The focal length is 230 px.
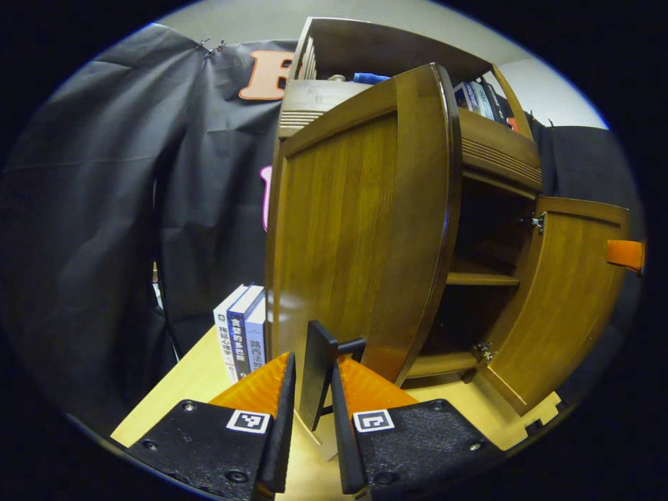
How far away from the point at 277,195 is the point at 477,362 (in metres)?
0.651

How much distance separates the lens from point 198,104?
18.94 inches

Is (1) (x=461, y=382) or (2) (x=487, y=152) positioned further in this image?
(1) (x=461, y=382)

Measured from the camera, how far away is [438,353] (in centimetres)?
49.5

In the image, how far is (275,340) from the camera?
328 mm

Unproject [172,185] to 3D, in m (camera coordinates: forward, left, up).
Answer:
(0.478, 0.444, 0.211)

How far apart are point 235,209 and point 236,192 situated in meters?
0.061

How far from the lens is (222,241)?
0.615 meters

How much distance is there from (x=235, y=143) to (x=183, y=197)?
9.64 inches

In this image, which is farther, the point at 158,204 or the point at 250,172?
the point at 250,172

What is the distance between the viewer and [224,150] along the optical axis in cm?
55.1

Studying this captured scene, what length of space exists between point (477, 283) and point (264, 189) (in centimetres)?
61.7

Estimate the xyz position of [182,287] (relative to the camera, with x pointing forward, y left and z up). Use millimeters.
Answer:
(557, 458, -127)

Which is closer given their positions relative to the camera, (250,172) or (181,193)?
(181,193)

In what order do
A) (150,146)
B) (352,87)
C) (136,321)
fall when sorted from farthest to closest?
(136,321)
(150,146)
(352,87)

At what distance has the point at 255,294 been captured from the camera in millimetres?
468

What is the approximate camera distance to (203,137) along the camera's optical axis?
20.22 inches

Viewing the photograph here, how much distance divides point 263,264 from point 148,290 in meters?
0.383

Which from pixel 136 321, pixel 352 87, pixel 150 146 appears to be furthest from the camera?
pixel 136 321

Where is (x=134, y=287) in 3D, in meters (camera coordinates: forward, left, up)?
(0.413, 0.533, -0.115)

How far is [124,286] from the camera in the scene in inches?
14.65

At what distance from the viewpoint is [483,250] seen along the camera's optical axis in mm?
501

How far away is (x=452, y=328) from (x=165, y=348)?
0.976 m
